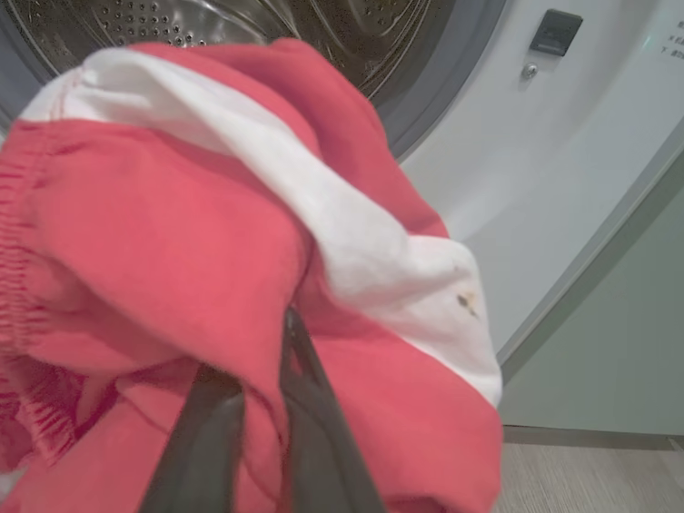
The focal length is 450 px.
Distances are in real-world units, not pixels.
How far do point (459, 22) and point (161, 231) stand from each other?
0.24 m

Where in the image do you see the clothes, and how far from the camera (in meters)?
(204, 260), 0.086 meters

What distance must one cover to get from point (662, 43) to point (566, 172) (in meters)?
0.09

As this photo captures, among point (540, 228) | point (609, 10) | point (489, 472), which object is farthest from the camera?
point (540, 228)

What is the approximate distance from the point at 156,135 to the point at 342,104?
4.8 cm

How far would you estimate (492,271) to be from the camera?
36.9 centimetres

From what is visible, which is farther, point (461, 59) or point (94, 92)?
point (461, 59)

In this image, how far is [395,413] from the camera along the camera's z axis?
0.10 meters

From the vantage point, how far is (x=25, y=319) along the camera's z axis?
0.277 ft

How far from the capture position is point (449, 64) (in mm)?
276

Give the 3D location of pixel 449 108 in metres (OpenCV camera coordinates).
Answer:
(0.067, -0.094, 0.299)

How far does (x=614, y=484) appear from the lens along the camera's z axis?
2.094 ft

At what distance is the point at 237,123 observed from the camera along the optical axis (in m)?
0.09

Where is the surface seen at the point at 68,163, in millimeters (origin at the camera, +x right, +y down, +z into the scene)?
(-58, -20, 88)

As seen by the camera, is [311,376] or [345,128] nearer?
[311,376]

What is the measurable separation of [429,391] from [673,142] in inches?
11.74

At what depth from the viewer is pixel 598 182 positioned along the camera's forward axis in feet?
1.06

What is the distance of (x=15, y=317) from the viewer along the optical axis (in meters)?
0.08
